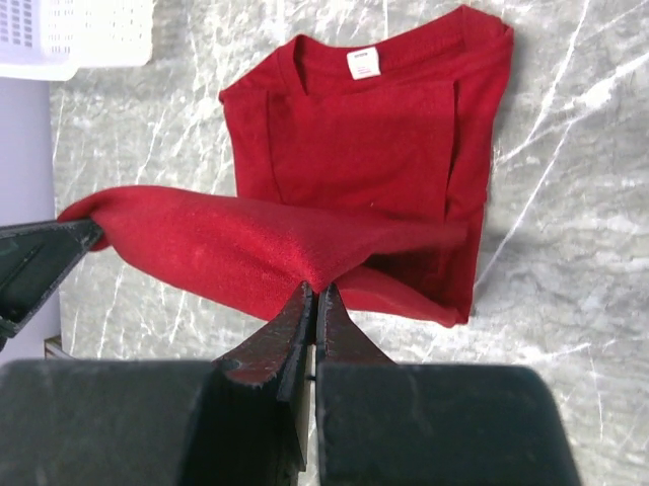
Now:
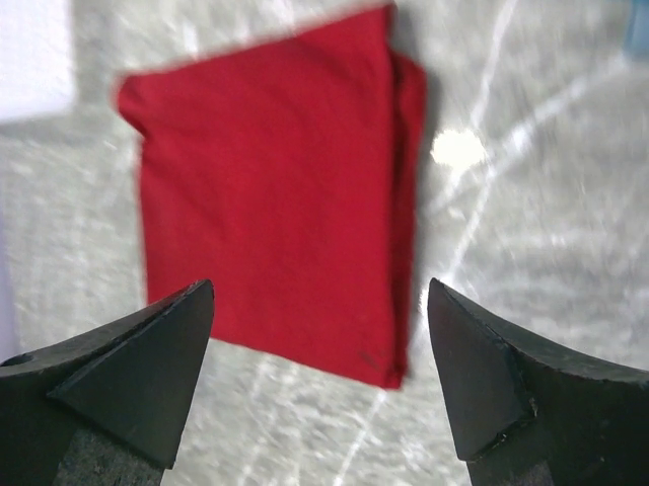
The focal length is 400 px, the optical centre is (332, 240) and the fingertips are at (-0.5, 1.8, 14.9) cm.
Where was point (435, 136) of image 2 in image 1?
[518, 91]
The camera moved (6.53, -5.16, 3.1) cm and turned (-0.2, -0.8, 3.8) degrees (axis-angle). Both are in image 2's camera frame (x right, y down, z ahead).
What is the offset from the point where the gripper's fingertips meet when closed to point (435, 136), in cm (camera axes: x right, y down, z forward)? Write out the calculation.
In image 1: (518, 91)
Lens distortion: small
With the camera's turn undone = (518, 91) rotated by (0.2, 0.8, -3.8) degrees = (515, 76)
Shift in x = 515 − 435 = 80 px
Pixels from centre = 515 − 332 = 183 px
Depth = (focal length × move right − pixels from centre × move ahead) / shift = (400 × 6.53 − 183 × 3.1) / 80 = (2612 − 567.3) / 80 = 2044.7 / 80 = 25.6 cm
Right of the camera = (x − centre x) × depth / focal length = (435 − 332) × 25.6 / 400 = 6.6 cm
Down from the camera = (y − centre y) × depth / focal length = (136 − 240) × 25.6 / 400 = -6.7 cm
From the fingertips = (right, down, depth) − fingertips = (6.6, -6.7, 25.6) − (-0.5, 1.8, 14.9) = (7.1, -8.5, 10.7) cm
If I closed now, would that point be between the fingertips? no
